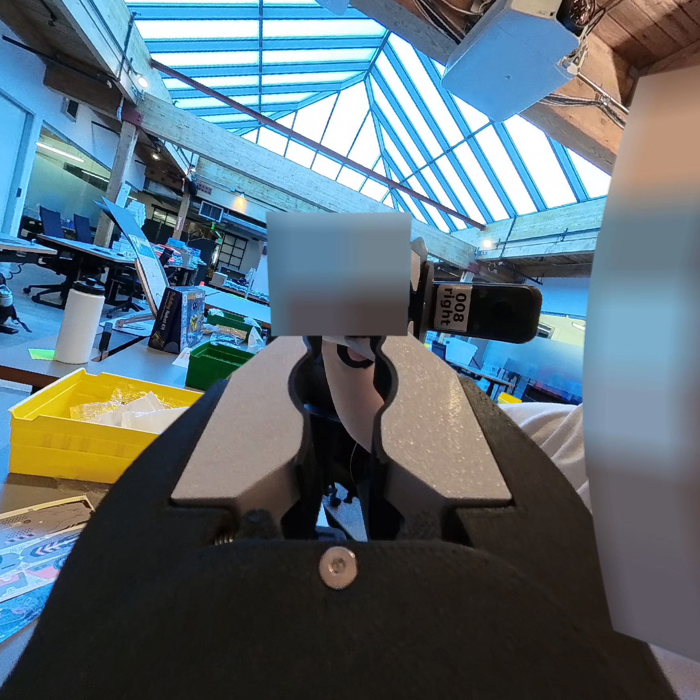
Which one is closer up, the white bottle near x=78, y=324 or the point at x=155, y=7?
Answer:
the white bottle near x=78, y=324
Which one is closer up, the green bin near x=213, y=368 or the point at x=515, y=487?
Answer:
the point at x=515, y=487
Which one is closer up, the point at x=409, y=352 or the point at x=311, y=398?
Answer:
the point at x=409, y=352
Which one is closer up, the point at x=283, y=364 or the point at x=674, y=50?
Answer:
the point at x=283, y=364
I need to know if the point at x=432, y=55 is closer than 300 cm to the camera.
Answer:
yes
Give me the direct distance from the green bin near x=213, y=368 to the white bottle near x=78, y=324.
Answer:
about 33.5 cm
